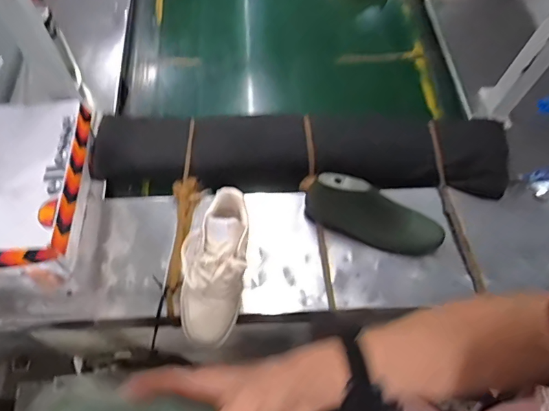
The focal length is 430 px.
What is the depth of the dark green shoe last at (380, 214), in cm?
74.2
